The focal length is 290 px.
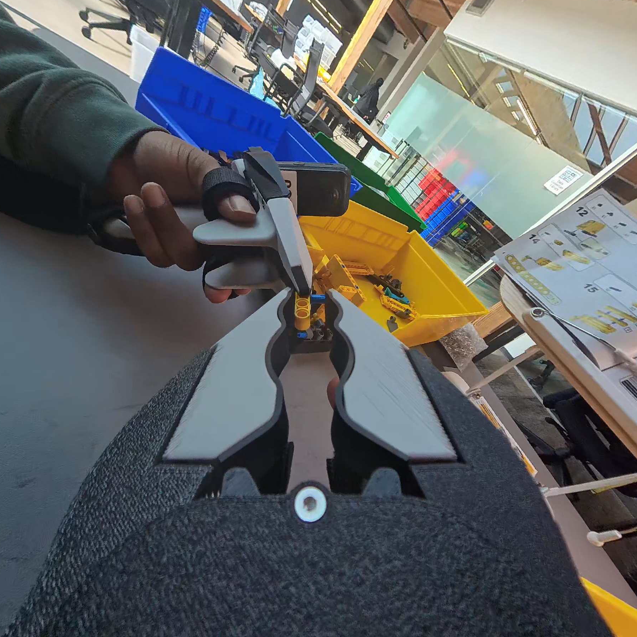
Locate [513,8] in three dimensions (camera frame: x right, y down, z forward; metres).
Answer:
(2.712, -4.314, 4.047)

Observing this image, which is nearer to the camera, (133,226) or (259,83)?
(133,226)

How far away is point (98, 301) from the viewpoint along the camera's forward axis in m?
0.207

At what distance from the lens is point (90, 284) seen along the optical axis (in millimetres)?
211

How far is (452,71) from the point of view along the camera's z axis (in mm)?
4861

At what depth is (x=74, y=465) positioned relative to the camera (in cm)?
14.4

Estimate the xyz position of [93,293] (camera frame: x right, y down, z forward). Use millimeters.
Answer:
(-165, -18, 208)

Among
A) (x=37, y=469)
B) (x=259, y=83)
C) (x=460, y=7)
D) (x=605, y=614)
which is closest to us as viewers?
(x=37, y=469)

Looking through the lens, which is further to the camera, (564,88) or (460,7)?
(460,7)

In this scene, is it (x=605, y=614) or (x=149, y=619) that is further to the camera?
(x=605, y=614)

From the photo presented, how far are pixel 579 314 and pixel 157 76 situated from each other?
1.849ft

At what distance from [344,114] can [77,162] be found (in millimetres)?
3620

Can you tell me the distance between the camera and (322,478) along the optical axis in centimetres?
22.4

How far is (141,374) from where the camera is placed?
0.192m

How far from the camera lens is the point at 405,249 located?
0.582 m

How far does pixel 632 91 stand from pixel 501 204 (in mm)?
1408

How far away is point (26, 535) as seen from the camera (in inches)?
4.79

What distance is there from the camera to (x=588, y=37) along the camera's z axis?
10.950 ft

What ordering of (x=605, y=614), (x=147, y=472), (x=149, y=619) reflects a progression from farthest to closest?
1. (x=605, y=614)
2. (x=147, y=472)
3. (x=149, y=619)

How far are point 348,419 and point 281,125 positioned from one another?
636 millimetres

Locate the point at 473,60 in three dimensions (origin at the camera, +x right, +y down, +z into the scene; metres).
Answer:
(2.470, -4.126, 4.630)

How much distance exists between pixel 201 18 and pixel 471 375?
4.834 meters

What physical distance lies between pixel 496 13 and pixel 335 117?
130.82 inches
